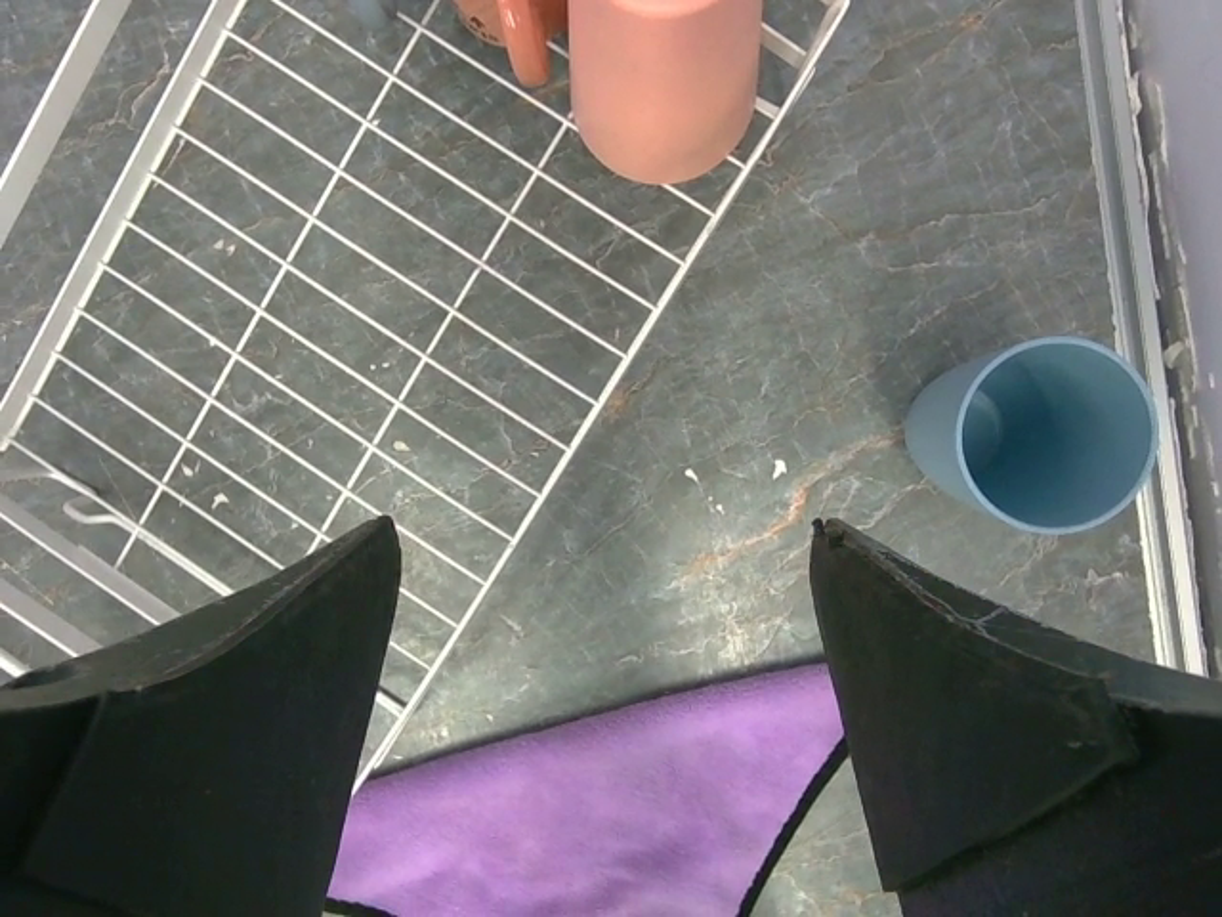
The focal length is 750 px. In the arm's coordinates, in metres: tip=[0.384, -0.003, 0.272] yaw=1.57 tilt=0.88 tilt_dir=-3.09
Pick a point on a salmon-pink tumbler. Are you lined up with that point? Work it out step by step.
Salmon-pink tumbler: pixel (667, 77)
Where the gripper would land, going straight down: (636, 485)
Gap right in the picture: about 0.015 m
Gap up in the picture: about 0.149 m
Picture right, in the arm's axes = (cos(yaw), sin(yaw)) = (cos(1.57), sin(1.57)) = (0.001, 1.000)
Picture up, in the arm's axes = (-sin(yaw), cos(yaw)) = (-1.000, 0.001)
Move = gap right * picture right + gap up * picture up = 0.015 * (0.001, 1.000) + 0.149 * (-1.000, 0.001) = (-0.149, 0.015) m
New position = tip + move = (0.384, -0.003) + (-0.149, 0.015) = (0.235, 0.012) m
Distance to move = sqrt((-0.149)^2 + 0.015^2) = 0.150 m
Lined up (within 0.02 m)? 0.150 >= 0.02, so no
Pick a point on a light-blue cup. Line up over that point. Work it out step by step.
Light-blue cup: pixel (1030, 436)
Where the gripper would land, going straight down: (636, 485)
Gap right in the picture: about 0.199 m
Gap up in the picture: about 0.026 m
Picture right, in the arm's axes = (cos(yaw), sin(yaw)) = (cos(1.57), sin(1.57)) = (0.001, 1.000)
Picture up, in the arm's axes = (-sin(yaw), cos(yaw)) = (-1.000, 0.001)
Move = gap right * picture right + gap up * picture up = 0.199 * (0.001, 1.000) + 0.026 * (-1.000, 0.001) = (-0.026, 0.199) m
New position = tip + move = (0.384, -0.003) + (-0.026, 0.199) = (0.358, 0.196) m
Distance to move = sqrt((-0.026)^2 + 0.199^2) = 0.201 m
Lined up before the move (within 0.02 m)? 0.201 >= 0.02, so no
